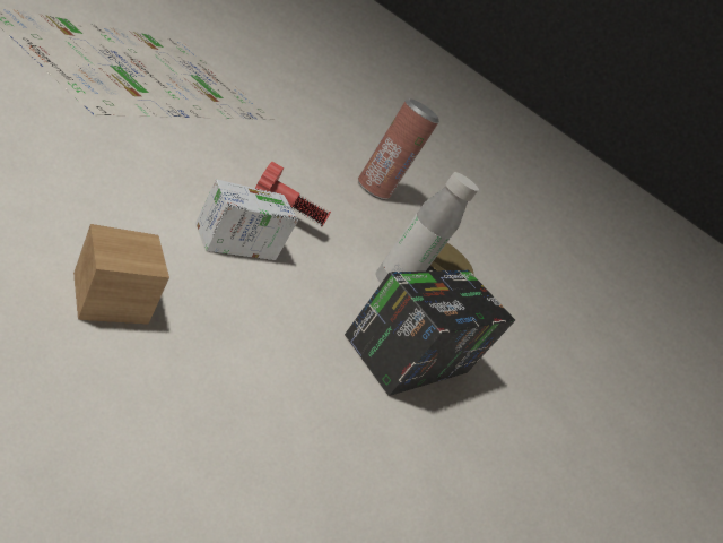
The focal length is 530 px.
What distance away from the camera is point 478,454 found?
0.43m

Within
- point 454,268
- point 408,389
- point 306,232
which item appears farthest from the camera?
point 454,268

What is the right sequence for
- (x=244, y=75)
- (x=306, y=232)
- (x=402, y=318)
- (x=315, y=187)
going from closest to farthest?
(x=402, y=318) → (x=306, y=232) → (x=315, y=187) → (x=244, y=75)

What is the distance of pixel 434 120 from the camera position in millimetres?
693

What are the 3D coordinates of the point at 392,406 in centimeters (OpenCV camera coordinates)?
(2.5, 10.8, 42.4)

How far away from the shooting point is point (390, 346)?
429 millimetres

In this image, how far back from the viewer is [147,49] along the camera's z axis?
0.73 metres

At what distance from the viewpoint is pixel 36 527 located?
0.23 metres

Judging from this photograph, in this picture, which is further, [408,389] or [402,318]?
[408,389]

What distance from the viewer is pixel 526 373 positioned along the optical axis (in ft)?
1.92

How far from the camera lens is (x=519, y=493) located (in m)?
0.42

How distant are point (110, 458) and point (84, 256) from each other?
133 mm

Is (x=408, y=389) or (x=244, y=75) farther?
(x=244, y=75)

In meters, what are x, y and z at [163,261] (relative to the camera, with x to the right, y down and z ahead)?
(-0.129, -0.006, 0.346)

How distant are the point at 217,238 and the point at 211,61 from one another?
49.4cm

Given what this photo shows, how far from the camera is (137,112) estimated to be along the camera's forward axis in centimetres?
57.4

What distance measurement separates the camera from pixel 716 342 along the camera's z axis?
1151 mm

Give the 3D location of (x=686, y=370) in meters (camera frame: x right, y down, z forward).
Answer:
(0.543, 0.165, 0.890)

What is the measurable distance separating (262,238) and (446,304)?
17.0 centimetres

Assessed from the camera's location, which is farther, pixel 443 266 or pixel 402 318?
pixel 443 266

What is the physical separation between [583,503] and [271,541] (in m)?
0.30

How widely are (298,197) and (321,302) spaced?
0.420ft

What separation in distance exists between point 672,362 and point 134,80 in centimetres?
90.7
